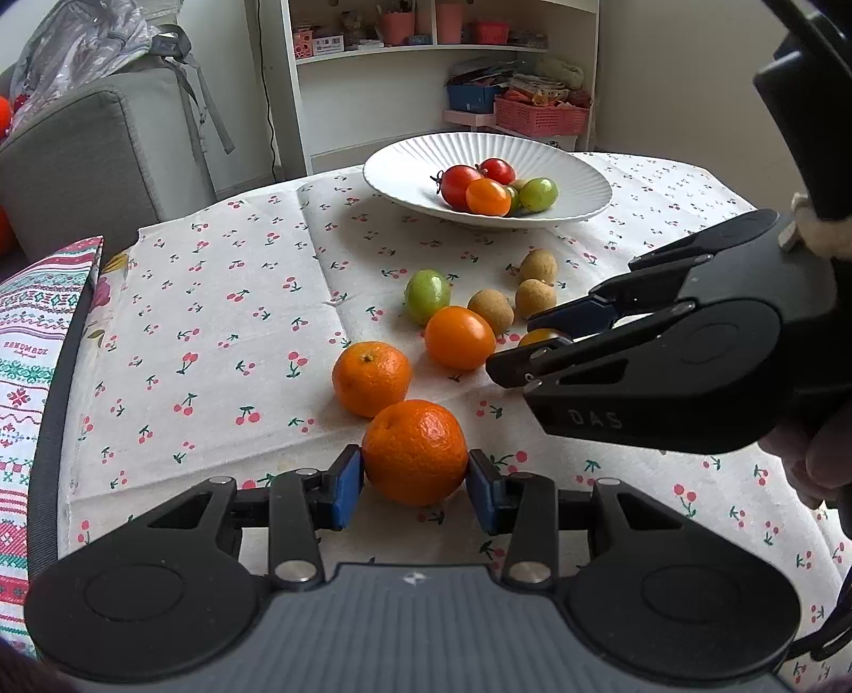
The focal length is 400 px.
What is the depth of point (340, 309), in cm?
24.9
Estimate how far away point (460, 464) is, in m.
0.137
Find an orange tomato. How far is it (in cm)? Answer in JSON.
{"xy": [459, 338], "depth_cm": 19.6}
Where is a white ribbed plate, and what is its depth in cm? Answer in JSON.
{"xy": [400, 169], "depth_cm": 32.9}
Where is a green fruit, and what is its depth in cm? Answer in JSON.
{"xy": [427, 292], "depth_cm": 22.4}
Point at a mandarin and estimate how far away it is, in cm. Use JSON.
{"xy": [412, 446], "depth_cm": 13.5}
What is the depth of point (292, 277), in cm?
27.7
